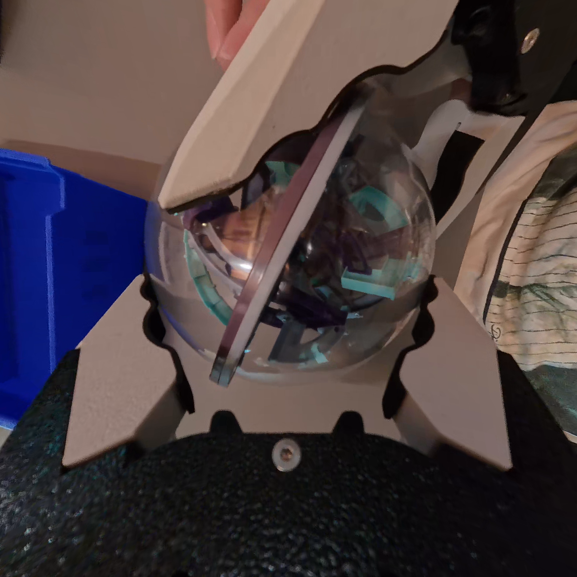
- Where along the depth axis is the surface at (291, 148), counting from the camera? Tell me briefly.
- Its depth is about 8.3 cm.
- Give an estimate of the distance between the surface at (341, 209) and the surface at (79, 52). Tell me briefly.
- I'd say 33.6 cm.
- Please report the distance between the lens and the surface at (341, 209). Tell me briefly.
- 8.6 cm, roughly.
